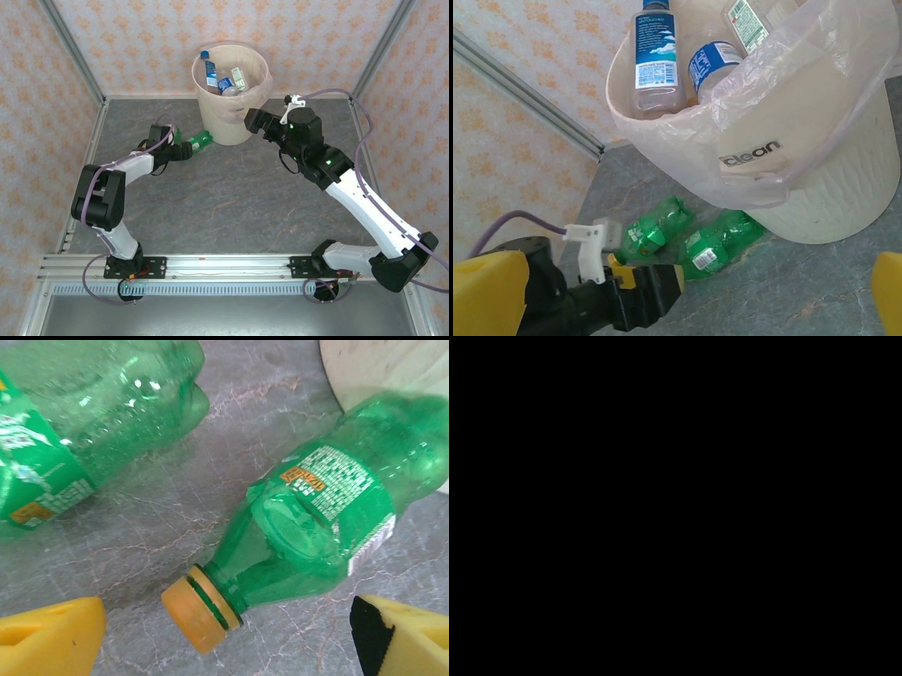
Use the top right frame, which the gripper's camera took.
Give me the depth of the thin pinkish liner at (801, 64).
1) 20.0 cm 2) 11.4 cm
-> 1
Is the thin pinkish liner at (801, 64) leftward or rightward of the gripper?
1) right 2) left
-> 1
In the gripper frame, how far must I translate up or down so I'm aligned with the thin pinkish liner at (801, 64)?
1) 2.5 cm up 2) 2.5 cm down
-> 1
